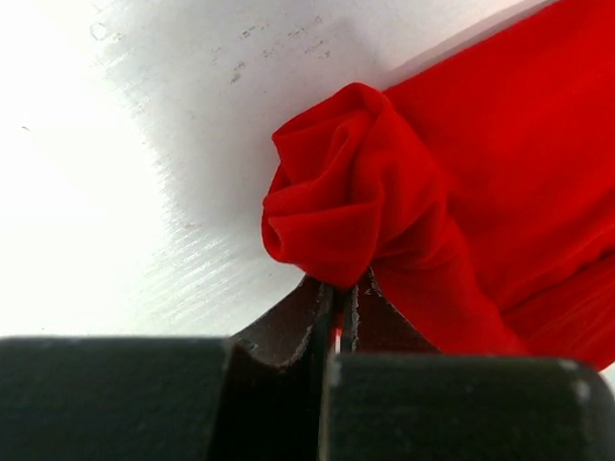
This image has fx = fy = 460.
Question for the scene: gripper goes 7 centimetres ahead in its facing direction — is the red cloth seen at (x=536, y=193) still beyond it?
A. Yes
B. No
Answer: B
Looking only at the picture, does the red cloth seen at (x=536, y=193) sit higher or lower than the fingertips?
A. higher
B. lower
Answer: A
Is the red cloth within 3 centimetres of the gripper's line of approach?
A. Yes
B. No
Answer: B
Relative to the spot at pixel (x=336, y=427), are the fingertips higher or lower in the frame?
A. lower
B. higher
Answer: B
